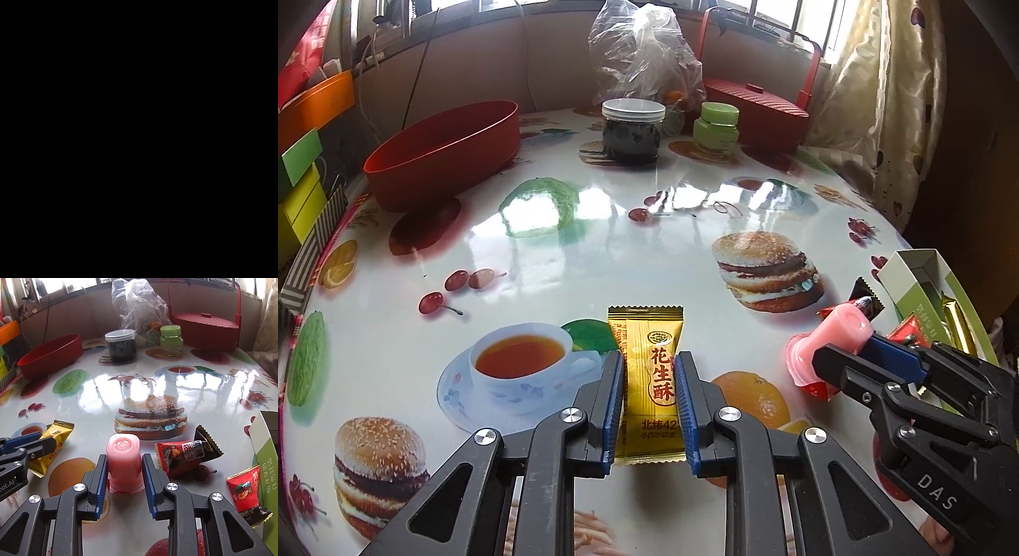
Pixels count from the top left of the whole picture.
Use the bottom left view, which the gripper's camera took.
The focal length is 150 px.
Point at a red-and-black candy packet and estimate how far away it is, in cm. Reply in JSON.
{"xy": [187, 452], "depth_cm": 12.7}
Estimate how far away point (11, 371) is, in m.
0.426
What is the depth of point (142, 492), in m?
0.128
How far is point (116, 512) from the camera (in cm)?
11.8
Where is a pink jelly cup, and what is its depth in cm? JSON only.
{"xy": [123, 461], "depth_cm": 10.2}
